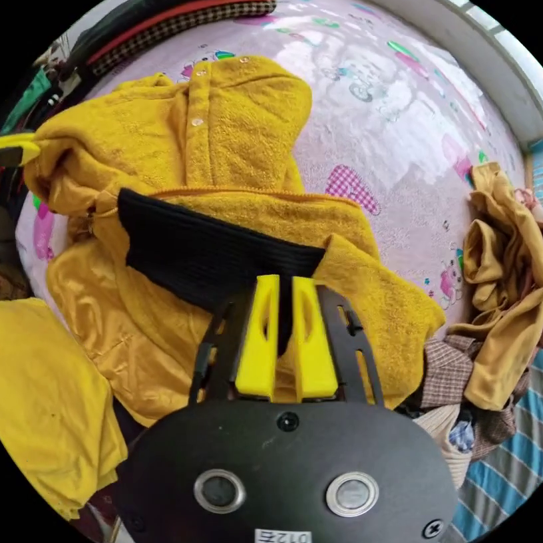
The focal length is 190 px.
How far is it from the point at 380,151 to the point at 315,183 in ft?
0.500

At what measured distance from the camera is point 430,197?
0.263 m

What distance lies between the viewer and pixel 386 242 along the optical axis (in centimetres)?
26.1

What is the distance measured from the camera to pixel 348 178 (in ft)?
0.832

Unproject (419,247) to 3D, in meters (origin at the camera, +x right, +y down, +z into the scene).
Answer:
(0.264, -0.044, 0.265)

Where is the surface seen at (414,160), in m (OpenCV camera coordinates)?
(0.278, -0.222, 0.258)

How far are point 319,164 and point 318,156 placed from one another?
16 millimetres

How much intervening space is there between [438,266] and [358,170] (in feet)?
0.792

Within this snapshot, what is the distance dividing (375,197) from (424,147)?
216 millimetres

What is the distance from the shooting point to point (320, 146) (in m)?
0.249

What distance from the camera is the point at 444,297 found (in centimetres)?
27.4

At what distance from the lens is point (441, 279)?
0.271 meters

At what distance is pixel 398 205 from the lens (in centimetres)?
26.0

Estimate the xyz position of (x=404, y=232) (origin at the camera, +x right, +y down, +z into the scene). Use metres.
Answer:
(0.227, -0.068, 0.263)

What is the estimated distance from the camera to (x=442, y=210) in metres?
0.265

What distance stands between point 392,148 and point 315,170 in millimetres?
177

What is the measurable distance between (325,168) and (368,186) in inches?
3.03

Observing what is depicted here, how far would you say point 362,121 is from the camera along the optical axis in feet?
0.820
